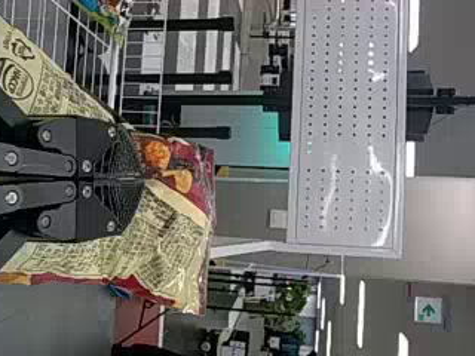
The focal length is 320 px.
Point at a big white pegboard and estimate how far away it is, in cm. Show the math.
Pixel: (345, 217)
Edge pixels: (293, 124), (404, 128)
Size in pixels = sqrt((404 - 293)**2 + (128 - 124)**2) = 111 px
True size ~ 19.4 cm
Distance from the camera = focal length * true size / size in pixels = 320 * 19.4 / 111 = 55.9 cm
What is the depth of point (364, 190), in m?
0.559
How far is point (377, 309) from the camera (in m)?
3.050
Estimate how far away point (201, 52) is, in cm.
419.4
